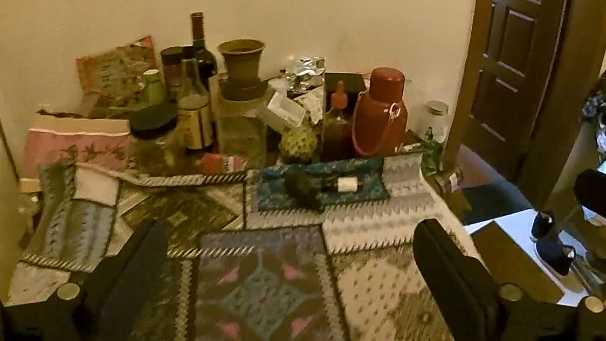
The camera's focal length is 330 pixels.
Taking x to grow rightward, would the offset dx = x_object - x_centre for the black-lidded jar be negative or positive? Answer: Negative
Which is safer from a crop that removes the top part of the photo, the black-lidded jar or the dark wine bottle at (201, 47)? Answer: The black-lidded jar
If you reflected this image in a mirror held along its bottom edge, would the reflection show the red flask to the left or right of the black-lidded jar? Answer: Right
Which side of the dark wine bottle at (201, 47), right or left in the camera view, faces away from the red flask? Answer: Left
